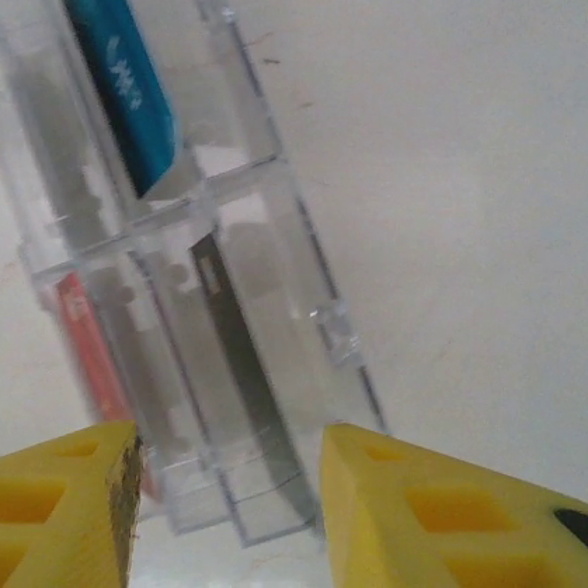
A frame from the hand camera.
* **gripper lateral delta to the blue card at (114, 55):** left 1.3 inches
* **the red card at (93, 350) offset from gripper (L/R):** left 2.1 inches
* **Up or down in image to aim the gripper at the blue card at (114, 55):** up
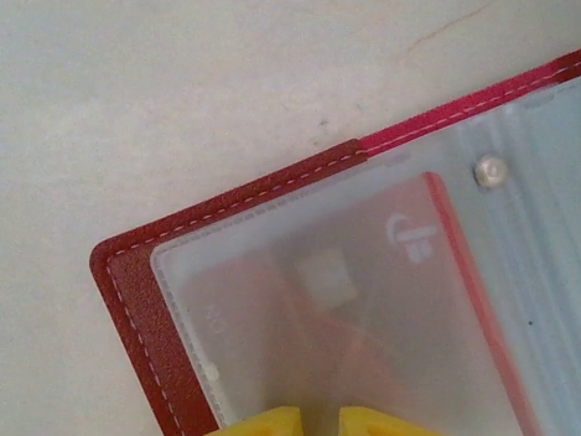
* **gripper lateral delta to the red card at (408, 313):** right 0.7 inches
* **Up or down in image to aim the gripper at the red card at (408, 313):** up
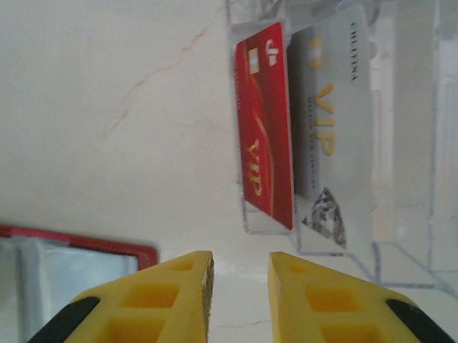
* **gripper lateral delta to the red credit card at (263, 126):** right 0.4 inches
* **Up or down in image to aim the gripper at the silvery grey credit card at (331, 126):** up
